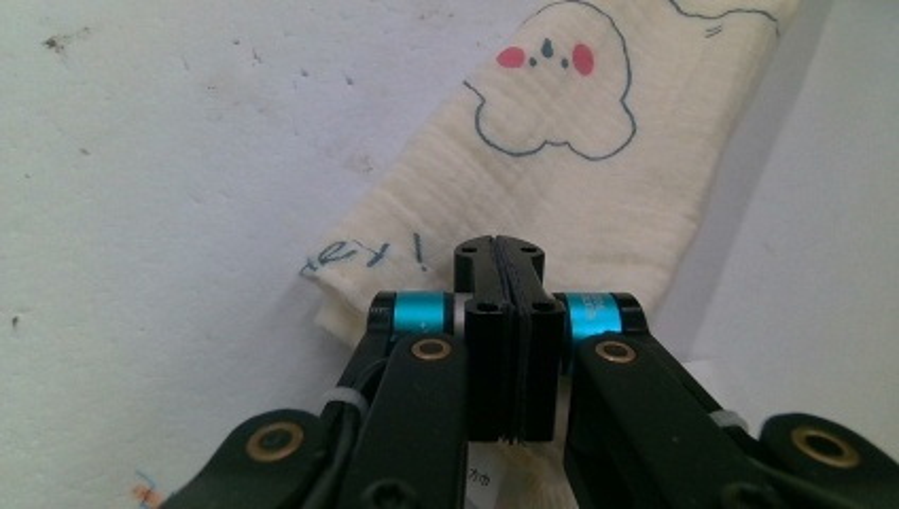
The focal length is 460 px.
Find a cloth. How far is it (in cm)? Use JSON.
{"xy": [562, 155], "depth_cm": 12.5}
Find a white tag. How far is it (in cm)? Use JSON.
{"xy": [484, 471], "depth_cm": 8.2}
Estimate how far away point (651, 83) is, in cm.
14.4
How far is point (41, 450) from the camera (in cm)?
9.2
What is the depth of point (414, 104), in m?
0.14
